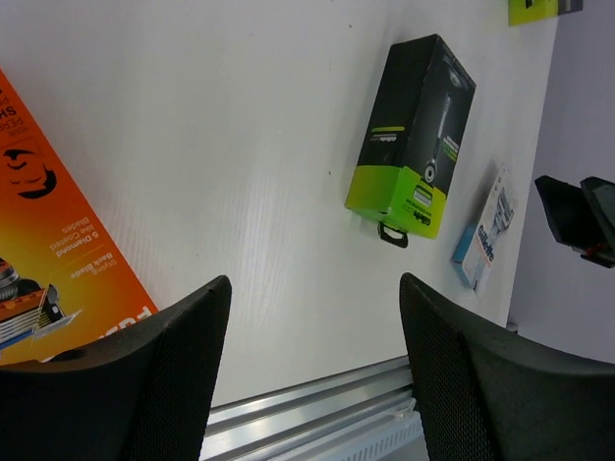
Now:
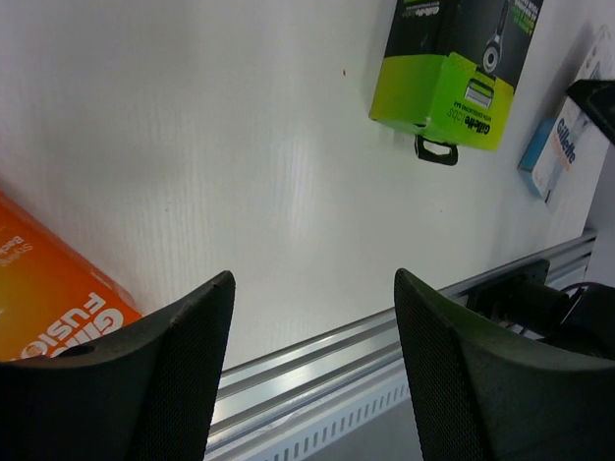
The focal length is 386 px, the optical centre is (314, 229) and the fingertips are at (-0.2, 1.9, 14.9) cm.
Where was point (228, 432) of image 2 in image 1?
out of view
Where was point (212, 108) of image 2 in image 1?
[238, 185]
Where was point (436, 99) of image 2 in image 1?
[395, 196]
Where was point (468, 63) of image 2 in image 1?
[415, 174]
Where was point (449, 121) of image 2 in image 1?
[403, 212]
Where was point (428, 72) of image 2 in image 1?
[389, 177]
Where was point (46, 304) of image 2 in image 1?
[112, 312]
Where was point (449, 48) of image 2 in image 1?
[403, 163]
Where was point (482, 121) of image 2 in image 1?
[425, 215]
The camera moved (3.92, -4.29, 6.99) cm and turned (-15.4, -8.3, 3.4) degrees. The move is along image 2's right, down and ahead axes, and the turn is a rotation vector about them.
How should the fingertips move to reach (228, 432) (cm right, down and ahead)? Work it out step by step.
Match in image 1: out of view, so can't triangulate
Depth ≈ 29.2 cm
Right of the camera ≈ -6.6 cm
Down from the camera ≈ 15.6 cm
From the fingertips = (right, down, depth) - fingertips = (-6.6, 15.6, 29.2) - (-0.2, 1.9, 14.9) = (-6.4, 13.7, 14.3) cm
Between the fingers? no
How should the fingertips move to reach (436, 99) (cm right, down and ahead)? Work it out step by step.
Match in image 1: (395, 196)
Lens distortion: small
Without the rotation = (395, 196) rotated by (15.4, 8.3, -3.4) degrees = (458, 75)
Shift in y = 75 - 99 = -24 px
Pixels from centre = 75 - 229 = -154 px
Depth = (focal length · move down - pixels from centre · move ahead) / shift = (386 · (-4.29) - (-154) · 6.99) / (-24) = (-1655.94 - (-1076.46)) / (-24) = -579.48 / (-24) = 24.1 cm
Right of the camera ≈ 7.8 cm
Down from the camera ≈ -8.2 cm
From the fingertips = (right, down, depth) - fingertips = (7.8, -8.2, 24.1) - (-0.2, 1.9, 14.9) = (8.0, -10.1, 9.2) cm
Between the fingers? no
